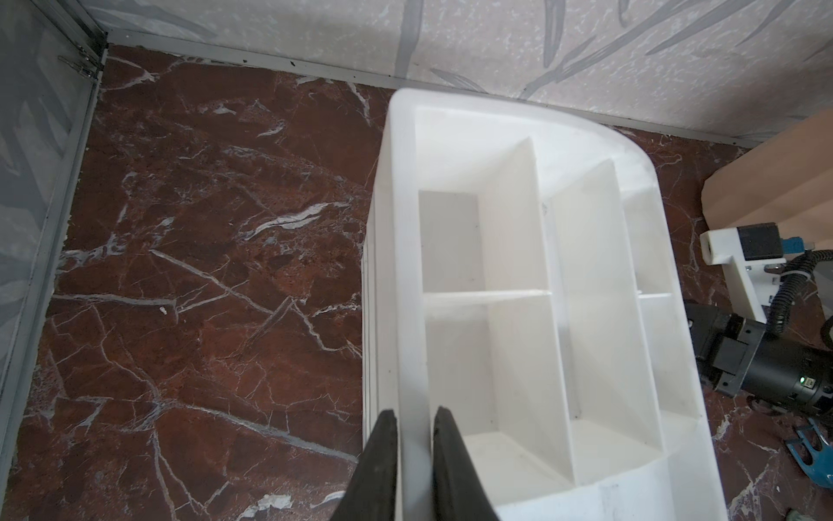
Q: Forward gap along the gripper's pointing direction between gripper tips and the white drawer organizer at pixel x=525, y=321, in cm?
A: 3.8 centimeters from the fingertips.
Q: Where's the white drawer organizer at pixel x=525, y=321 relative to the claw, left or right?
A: My answer: right.
